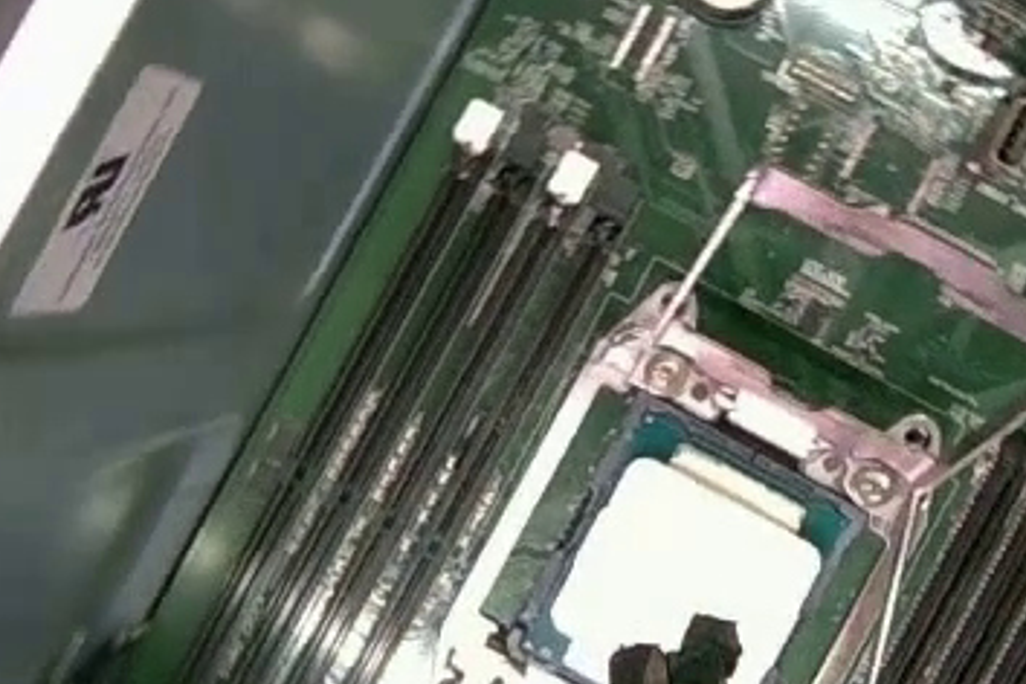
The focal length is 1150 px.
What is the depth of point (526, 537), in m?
0.236
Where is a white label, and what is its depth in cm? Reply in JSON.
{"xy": [117, 181], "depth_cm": 12.7}
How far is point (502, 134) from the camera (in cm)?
23.4
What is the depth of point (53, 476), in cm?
15.6
